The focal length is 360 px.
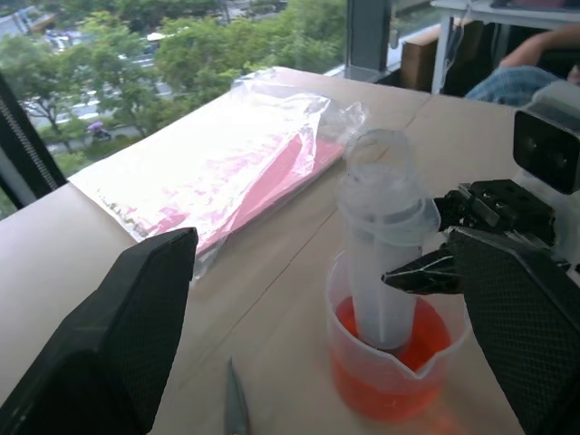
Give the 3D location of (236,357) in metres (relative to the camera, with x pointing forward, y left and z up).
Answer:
(0.311, 0.056, -0.125)

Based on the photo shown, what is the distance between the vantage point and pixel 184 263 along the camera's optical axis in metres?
0.089

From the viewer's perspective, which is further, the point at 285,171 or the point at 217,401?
the point at 285,171

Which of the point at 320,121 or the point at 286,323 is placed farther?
the point at 320,121

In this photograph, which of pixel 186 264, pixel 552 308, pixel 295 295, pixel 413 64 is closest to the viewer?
pixel 552 308

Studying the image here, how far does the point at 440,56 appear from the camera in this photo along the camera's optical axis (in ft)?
3.671

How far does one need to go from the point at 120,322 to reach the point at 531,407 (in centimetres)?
7.6

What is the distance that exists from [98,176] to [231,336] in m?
0.361

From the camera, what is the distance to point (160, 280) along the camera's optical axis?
0.244ft

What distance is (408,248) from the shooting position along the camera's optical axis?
0.195m

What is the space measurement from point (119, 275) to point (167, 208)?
0.415m

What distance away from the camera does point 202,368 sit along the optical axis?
0.304 meters

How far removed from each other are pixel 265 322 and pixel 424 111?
1.616ft

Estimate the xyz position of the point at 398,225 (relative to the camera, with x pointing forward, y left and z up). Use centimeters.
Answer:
(18.5, -5.0, -0.5)

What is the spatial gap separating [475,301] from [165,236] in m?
0.078

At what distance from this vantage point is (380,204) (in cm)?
18.3

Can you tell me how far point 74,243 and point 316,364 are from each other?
0.329 metres

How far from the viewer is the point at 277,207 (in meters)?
0.460

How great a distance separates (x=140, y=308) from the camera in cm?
6.6

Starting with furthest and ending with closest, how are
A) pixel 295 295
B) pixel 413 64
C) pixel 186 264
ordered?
pixel 413 64
pixel 295 295
pixel 186 264

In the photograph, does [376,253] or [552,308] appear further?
[376,253]

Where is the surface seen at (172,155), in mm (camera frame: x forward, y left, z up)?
(569, 204, 95)

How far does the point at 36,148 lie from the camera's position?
57.0 cm
